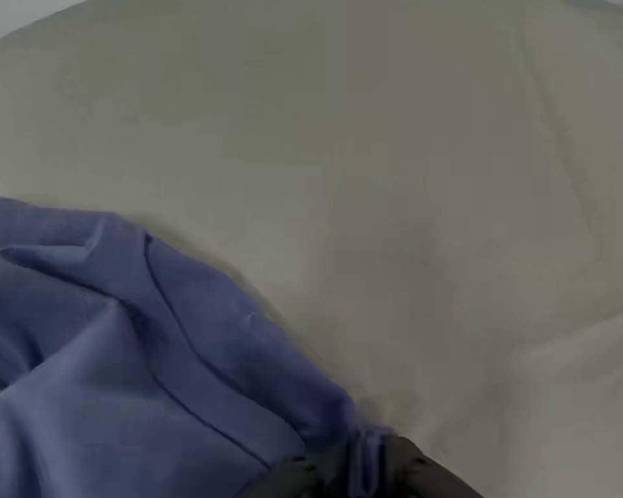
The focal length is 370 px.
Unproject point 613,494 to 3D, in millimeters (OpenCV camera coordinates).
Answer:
(104, 87, 78)

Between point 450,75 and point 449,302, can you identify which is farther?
point 450,75

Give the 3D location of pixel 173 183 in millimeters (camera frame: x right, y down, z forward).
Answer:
(-69, -33, 176)

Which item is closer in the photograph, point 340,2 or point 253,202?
point 253,202

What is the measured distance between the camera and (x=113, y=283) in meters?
0.14

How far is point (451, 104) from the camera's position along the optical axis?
19.9 centimetres

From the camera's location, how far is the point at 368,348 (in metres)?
0.12

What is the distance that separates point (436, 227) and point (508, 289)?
0.04 m

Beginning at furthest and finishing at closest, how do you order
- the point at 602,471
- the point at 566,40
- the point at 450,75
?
1. the point at 566,40
2. the point at 450,75
3. the point at 602,471

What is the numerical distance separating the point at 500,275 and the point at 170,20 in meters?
0.42

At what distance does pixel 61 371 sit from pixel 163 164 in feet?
0.37

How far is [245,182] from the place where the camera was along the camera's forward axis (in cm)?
17.0

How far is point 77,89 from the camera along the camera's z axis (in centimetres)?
26.7

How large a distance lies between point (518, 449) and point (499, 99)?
0.20 meters

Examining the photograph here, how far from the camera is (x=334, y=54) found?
0.801 feet

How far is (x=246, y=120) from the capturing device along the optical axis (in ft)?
0.66

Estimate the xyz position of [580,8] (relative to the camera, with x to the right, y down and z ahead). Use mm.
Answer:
(376, -375, 369)

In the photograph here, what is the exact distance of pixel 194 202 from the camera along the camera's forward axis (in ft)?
0.55

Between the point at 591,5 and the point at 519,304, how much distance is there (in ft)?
2.08

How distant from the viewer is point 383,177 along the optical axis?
0.17 metres

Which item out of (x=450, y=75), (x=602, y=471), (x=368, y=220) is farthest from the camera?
(x=450, y=75)

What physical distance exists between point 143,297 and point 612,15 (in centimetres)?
72.4

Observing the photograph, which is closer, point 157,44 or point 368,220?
point 368,220
